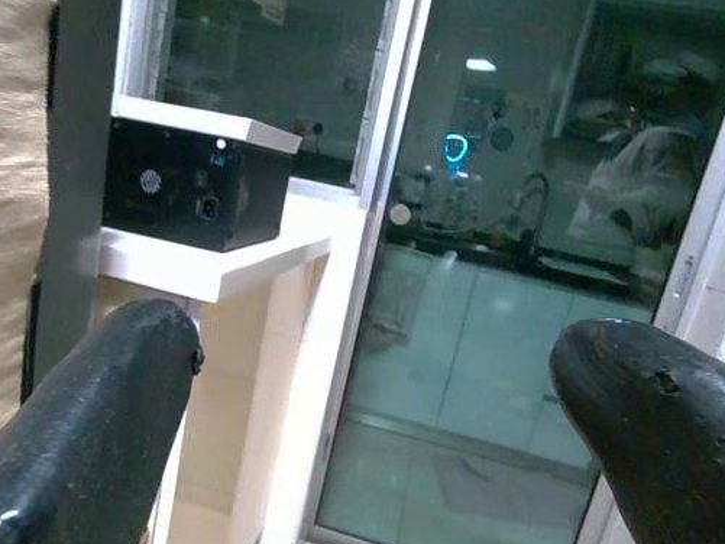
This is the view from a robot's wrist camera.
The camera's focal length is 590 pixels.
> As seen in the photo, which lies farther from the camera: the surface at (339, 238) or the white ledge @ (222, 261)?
The surface at (339, 238)
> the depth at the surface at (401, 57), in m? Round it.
Approx. 0.99 m
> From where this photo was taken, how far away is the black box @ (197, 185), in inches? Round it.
Approx. 27 in
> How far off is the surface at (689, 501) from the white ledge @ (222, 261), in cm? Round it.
Approx. 63 cm
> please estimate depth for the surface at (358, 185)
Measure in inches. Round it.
Approx. 40 in
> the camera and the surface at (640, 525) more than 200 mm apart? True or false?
False
